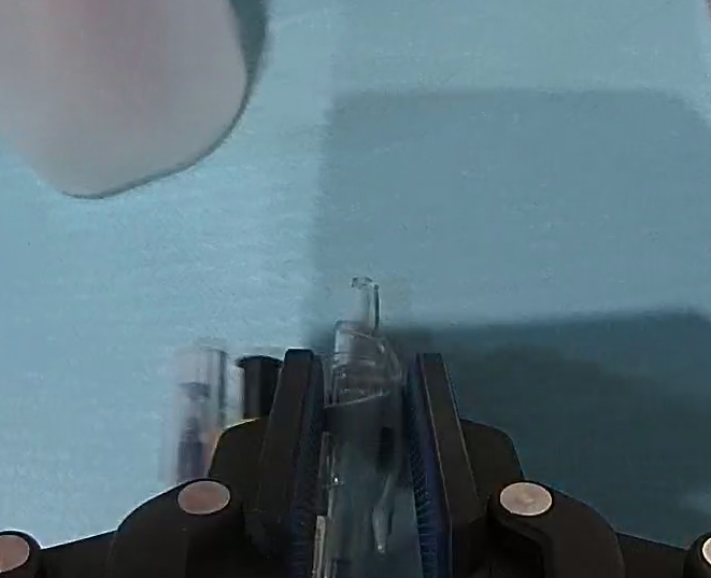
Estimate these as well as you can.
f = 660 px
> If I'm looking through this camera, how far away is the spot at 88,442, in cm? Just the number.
14.1
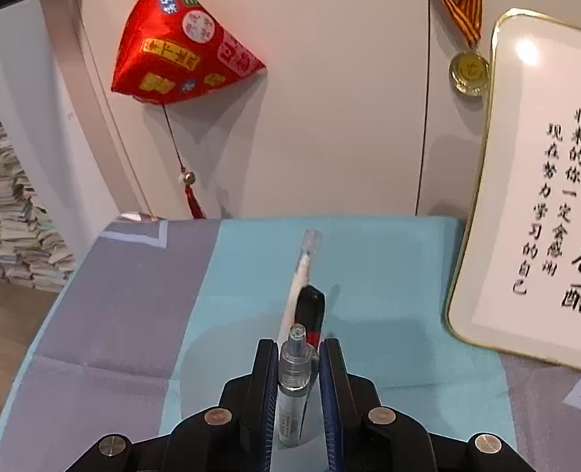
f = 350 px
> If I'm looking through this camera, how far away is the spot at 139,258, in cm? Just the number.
35.3
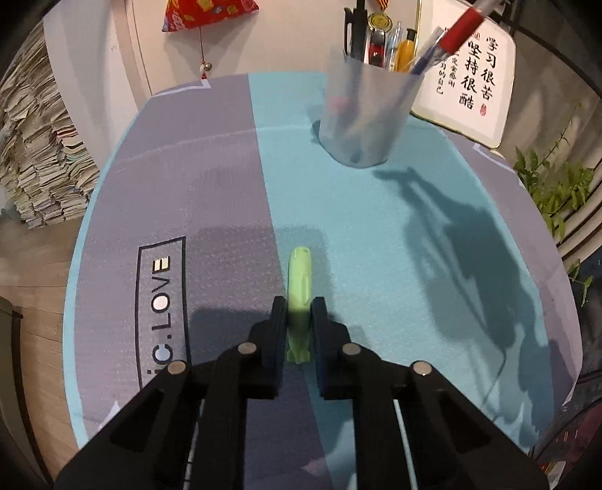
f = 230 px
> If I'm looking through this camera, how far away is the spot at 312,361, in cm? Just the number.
11.6
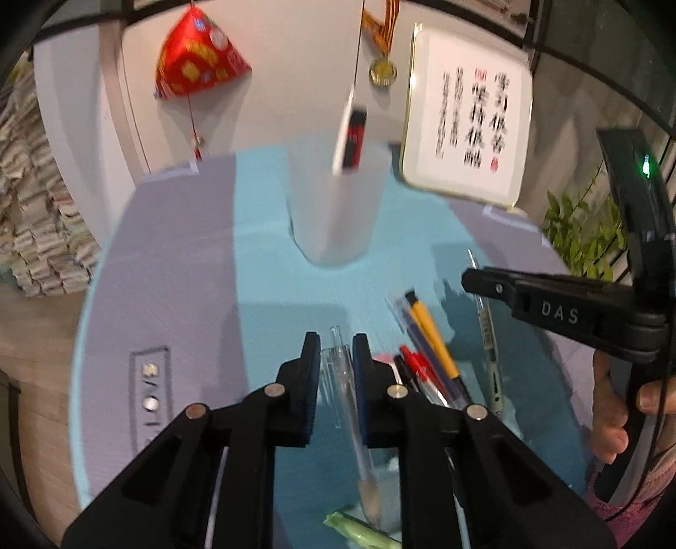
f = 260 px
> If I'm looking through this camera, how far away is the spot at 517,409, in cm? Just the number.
15.1
